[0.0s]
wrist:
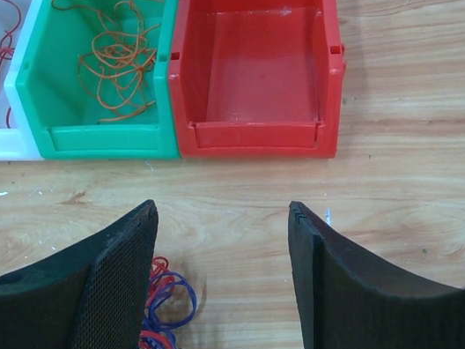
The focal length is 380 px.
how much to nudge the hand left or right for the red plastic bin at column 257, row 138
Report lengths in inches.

0.8 in right

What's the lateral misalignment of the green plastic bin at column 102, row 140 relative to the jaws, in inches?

4.1 in left

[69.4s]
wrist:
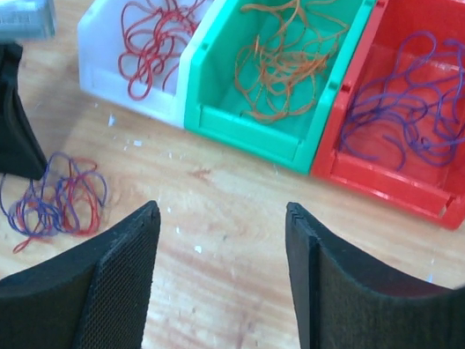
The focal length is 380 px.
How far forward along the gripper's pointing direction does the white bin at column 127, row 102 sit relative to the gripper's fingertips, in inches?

approximately 7.7 in

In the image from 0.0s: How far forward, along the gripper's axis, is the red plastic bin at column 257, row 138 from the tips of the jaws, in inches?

approximately 4.6 in

